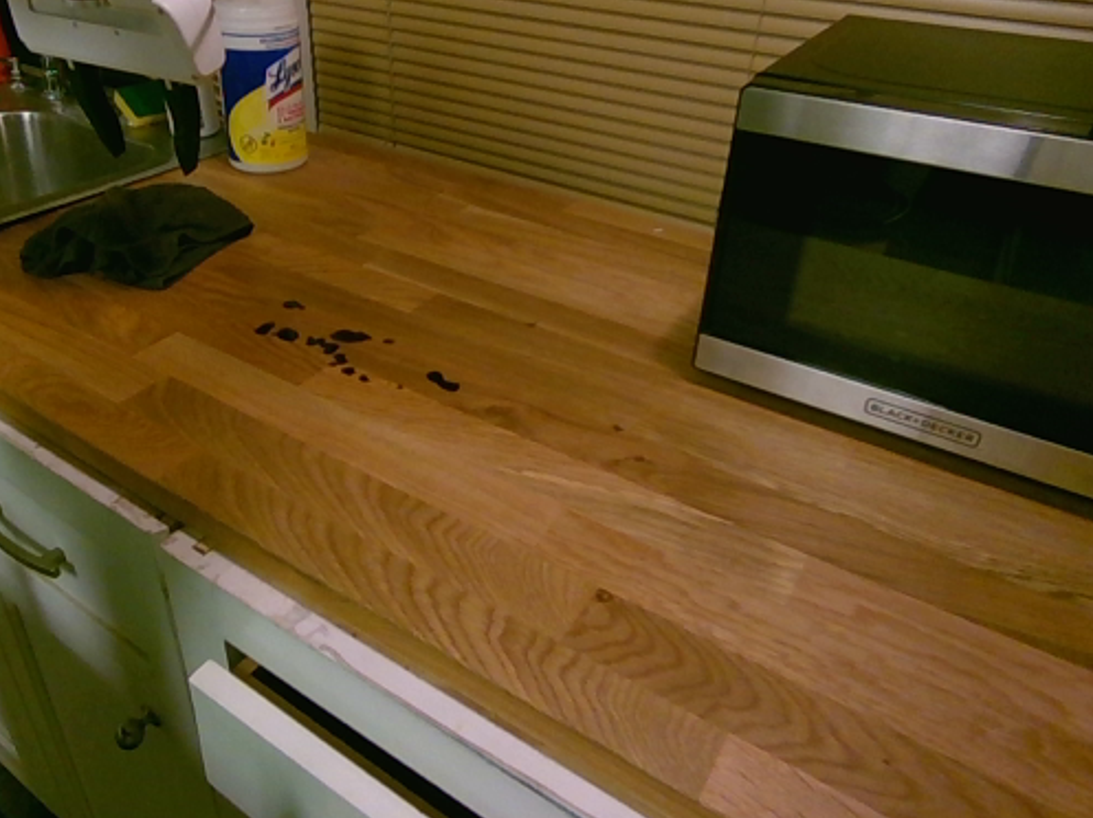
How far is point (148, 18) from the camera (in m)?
0.66
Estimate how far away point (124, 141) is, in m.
0.80
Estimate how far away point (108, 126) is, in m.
0.78
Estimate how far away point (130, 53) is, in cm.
69.1
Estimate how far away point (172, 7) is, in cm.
63.5
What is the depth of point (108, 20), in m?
0.68
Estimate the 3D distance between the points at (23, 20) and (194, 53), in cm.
18.6
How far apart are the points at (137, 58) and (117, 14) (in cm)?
3.5
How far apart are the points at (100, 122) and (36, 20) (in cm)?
9.5
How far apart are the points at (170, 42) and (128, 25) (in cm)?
4.1
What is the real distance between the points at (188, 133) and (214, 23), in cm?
10.5
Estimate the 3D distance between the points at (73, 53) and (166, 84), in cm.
9.1
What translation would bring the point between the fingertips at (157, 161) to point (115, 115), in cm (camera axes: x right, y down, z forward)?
-3.6, -4.0, -0.5
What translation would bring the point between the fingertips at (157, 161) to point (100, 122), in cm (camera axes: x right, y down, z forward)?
-4.7, -3.3, -1.3
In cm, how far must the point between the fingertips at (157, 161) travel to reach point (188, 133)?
6.8
